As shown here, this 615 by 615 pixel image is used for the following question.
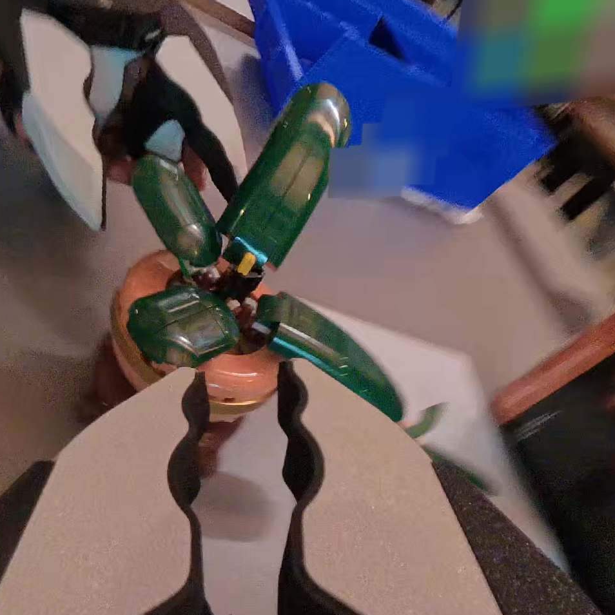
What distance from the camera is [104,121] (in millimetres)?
293

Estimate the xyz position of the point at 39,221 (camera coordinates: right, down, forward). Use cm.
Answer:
(-15.7, -4.7, 30.1)

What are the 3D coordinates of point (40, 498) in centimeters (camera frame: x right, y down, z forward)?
(-4.4, 3.1, 7.6)

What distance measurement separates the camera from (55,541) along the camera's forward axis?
0.07 meters

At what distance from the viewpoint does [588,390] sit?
36.5 cm

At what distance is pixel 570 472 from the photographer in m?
0.35

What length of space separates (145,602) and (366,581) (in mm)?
30

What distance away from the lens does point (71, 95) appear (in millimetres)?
226

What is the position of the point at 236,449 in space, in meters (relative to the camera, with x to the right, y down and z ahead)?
(-0.039, 0.077, 0.266)

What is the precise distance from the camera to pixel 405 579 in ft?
0.22

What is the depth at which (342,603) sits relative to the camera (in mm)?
63

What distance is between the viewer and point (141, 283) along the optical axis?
0.21 meters

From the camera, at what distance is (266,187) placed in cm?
22.1
